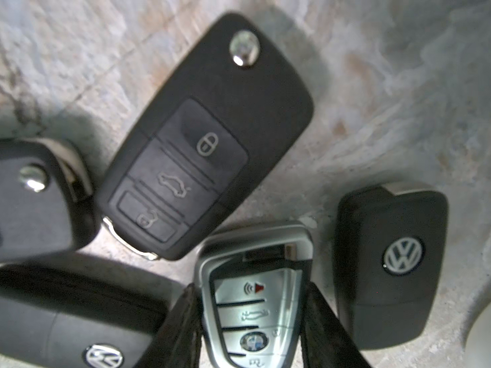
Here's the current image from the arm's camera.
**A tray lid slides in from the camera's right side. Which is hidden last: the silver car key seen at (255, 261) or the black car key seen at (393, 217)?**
the silver car key

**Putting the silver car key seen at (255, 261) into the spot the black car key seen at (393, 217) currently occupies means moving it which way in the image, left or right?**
right

